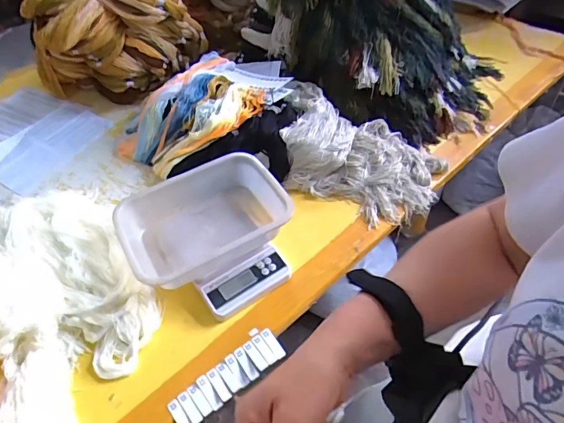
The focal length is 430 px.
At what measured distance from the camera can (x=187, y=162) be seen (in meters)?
0.937

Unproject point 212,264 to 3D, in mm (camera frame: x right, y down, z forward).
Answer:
(-118, 89, 726)

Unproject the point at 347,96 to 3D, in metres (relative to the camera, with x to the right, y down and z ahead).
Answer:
(0.150, -0.269, 0.997)

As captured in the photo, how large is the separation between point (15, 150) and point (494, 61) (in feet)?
4.342

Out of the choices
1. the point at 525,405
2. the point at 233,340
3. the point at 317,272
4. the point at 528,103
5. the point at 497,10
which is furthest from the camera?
the point at 497,10

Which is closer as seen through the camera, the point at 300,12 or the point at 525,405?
the point at 525,405

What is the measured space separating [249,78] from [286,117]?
0.622 feet

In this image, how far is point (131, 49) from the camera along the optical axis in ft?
3.561

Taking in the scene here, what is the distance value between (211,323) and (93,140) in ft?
2.015

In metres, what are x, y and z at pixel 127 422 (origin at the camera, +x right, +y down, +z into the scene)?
(-0.221, 0.301, 0.630)

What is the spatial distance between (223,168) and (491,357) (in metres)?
0.648

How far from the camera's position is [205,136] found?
93.0 centimetres

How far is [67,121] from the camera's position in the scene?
1134mm

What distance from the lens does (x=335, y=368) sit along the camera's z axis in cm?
30.2

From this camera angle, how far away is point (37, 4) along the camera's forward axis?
0.956 meters

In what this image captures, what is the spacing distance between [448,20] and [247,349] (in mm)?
918

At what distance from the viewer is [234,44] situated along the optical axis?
1.392 metres

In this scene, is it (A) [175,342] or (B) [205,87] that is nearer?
(A) [175,342]

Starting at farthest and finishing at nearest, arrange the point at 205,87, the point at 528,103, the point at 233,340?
1. the point at 528,103
2. the point at 205,87
3. the point at 233,340

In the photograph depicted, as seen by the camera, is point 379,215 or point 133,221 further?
point 379,215

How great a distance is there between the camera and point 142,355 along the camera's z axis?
0.689 metres

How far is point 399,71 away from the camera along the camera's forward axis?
998 mm

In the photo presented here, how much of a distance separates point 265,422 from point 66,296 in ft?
1.780
